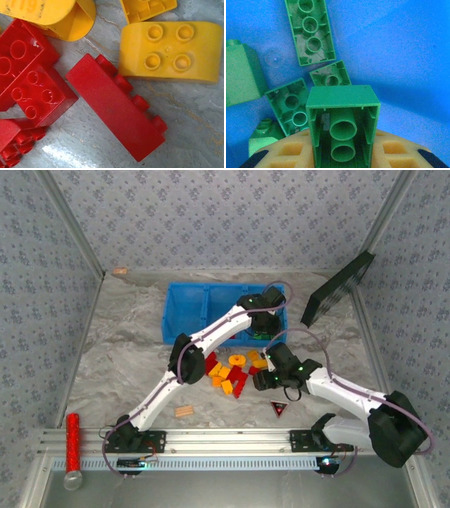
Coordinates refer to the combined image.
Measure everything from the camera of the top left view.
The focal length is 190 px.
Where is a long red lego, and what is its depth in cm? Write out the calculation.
Position in the image: (115, 105)
Opposite edges: (80, 60), (156, 148)
Apparent size = √((156 − 80)² + (148 − 60)²) = 116 px
True size ≈ 6.3 cm
Distance from the camera = focal length × true size ÷ apparent size = 190 × 6.3 ÷ 116 = 10.3 cm
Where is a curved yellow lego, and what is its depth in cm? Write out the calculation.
Position in the image: (171, 51)
Opposite edges: (119, 45), (220, 53)
Apparent size = √((220 − 119)² + (53 − 45)²) = 101 px
True size ≈ 6.0 cm
Distance from the camera = focal length × true size ÷ apparent size = 190 × 6.0 ÷ 101 = 11.3 cm
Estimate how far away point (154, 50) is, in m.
0.108
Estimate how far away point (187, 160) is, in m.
0.124
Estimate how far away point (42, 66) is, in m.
0.127
